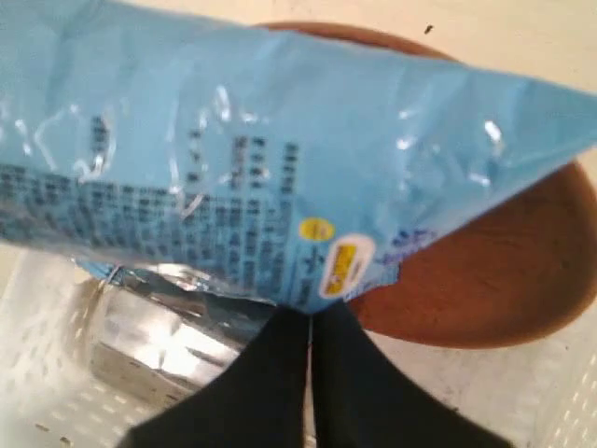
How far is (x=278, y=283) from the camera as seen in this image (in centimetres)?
9.4

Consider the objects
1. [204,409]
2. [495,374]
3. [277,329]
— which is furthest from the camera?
[495,374]

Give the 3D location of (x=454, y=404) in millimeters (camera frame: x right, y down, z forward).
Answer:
(74, 94, 219)

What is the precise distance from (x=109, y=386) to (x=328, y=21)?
0.22 m

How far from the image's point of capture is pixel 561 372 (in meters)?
0.21

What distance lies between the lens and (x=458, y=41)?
218mm

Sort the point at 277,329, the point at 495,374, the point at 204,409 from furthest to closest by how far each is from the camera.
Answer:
the point at 495,374
the point at 277,329
the point at 204,409

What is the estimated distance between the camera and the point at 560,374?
8.38 inches

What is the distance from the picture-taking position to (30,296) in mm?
245

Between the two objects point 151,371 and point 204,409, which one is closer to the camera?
point 204,409

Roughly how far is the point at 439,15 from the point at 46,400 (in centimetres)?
28.0

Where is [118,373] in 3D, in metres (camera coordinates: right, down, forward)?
(-0.093, 0.088, 0.241)

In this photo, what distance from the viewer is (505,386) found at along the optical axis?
0.709 ft

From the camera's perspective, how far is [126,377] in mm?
241

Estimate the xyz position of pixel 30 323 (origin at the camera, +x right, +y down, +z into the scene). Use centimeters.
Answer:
(-14.1, 6.3, 24.5)

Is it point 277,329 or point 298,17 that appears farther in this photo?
point 298,17

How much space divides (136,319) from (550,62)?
0.776 ft

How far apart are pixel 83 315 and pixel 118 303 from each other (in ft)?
0.07

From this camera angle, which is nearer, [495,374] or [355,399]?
[355,399]

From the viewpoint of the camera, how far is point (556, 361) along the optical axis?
21.3 cm

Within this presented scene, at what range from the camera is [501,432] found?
216 millimetres

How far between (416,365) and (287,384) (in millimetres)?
168

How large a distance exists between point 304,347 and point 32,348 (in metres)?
0.22
